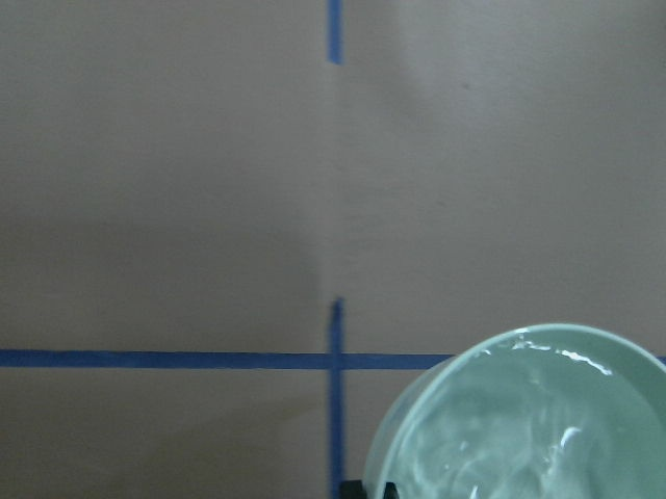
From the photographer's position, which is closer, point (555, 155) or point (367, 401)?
point (367, 401)

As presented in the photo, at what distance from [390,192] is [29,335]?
0.24 meters

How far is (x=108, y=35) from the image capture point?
0.30 meters

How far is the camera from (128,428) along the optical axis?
0.28 m

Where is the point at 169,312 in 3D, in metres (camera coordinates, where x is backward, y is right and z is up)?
(-0.292, -0.099, -0.036)

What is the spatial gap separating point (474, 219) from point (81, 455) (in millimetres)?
286

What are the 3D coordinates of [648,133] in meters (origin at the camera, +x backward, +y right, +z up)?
(-0.381, 0.249, 0.094)

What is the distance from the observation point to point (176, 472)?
0.925 ft

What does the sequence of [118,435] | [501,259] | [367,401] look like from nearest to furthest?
[118,435], [367,401], [501,259]

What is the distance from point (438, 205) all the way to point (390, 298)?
7.4cm

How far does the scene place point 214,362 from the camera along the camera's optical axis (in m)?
0.29

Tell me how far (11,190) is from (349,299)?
0.695ft

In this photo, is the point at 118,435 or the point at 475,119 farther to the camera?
the point at 475,119

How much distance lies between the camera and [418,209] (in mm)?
331

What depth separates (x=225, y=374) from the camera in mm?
294

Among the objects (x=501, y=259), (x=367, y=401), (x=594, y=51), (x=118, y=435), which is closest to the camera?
(x=118, y=435)

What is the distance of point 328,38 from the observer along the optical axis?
1.093ft

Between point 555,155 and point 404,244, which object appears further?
point 555,155

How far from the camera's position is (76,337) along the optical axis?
0.28 m

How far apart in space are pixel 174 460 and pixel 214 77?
238 mm

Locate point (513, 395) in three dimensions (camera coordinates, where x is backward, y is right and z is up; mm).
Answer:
(-202, 75, -60)

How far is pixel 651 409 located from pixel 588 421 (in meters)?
0.03

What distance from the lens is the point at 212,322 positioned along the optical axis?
296mm
